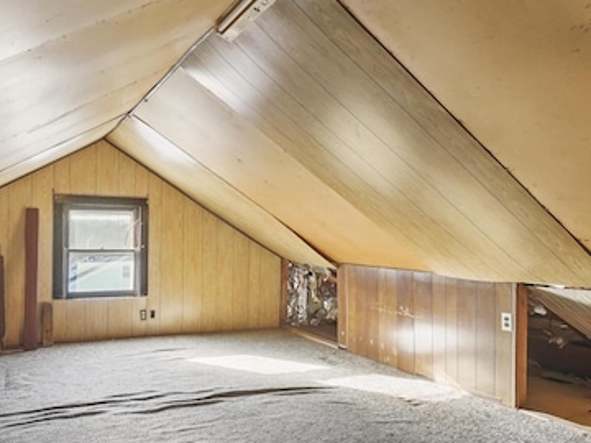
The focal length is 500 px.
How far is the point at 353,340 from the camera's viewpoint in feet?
15.4

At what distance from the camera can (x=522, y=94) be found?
1.78 meters

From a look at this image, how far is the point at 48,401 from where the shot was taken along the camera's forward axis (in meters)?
2.90

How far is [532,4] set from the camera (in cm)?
146

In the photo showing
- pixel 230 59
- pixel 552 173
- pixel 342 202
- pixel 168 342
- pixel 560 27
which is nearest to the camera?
pixel 560 27

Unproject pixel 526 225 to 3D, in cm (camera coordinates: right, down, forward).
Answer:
(106, 2, 249)

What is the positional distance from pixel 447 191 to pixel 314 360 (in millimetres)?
2255

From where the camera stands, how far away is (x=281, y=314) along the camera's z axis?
591 centimetres

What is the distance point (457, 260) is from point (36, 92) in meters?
2.61

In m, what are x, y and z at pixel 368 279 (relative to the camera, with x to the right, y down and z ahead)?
(0.63, 0.53, 4.57)

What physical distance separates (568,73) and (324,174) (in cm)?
171

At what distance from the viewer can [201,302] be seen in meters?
5.37

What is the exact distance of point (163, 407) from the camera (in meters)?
2.88

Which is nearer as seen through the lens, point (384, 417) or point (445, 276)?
point (384, 417)

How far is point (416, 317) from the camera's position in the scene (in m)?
4.02

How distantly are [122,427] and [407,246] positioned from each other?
2.20 meters

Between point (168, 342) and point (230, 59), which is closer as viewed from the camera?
point (230, 59)

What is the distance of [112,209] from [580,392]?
428 centimetres

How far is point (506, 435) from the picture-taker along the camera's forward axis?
9.03ft

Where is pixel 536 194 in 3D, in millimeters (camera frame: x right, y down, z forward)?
(986, -108, 2235)

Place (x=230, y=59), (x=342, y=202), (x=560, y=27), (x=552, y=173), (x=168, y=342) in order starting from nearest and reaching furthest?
(x=560, y=27) → (x=552, y=173) → (x=230, y=59) → (x=342, y=202) → (x=168, y=342)

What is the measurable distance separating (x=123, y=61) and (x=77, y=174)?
120 inches

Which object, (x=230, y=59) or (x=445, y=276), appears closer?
(x=230, y=59)
